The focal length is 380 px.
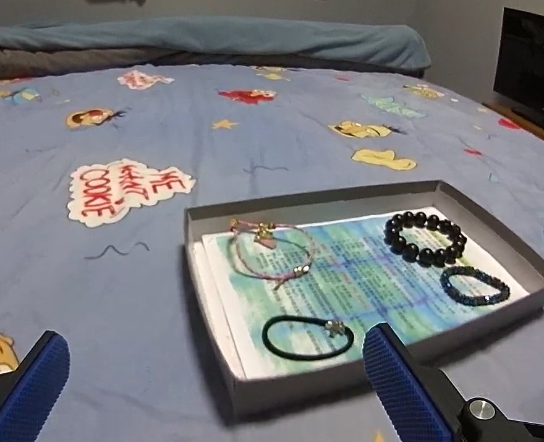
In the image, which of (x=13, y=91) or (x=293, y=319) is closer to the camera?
(x=293, y=319)

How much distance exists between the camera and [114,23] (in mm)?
1028

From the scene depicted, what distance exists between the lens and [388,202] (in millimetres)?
400

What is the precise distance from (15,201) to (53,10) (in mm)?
2069

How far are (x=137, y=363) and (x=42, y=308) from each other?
0.096m

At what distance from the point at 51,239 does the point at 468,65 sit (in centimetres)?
221.5

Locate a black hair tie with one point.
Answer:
(308,340)

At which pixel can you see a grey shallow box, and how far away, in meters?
[321,385], 0.197 meters

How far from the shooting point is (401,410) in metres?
0.087

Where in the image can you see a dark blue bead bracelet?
[476, 285]

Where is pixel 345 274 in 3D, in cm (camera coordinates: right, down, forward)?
(6.2, 4.4, 31.6)

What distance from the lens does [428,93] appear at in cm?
104.4

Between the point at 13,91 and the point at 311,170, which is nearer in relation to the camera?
the point at 311,170

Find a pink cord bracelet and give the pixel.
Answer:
(272, 251)

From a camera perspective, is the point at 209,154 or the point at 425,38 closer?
the point at 209,154

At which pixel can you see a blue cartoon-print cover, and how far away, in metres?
(94, 290), 0.273 metres

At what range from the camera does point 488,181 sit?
20.55 inches

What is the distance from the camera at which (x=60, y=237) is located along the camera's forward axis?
321 millimetres

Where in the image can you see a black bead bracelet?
(425, 236)

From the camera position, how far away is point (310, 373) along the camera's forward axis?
0.187 metres

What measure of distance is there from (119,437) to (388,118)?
2.478 ft

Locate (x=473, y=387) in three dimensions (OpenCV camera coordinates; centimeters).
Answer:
(14.2, 11.1, 21.6)

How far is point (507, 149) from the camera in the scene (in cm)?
68.3
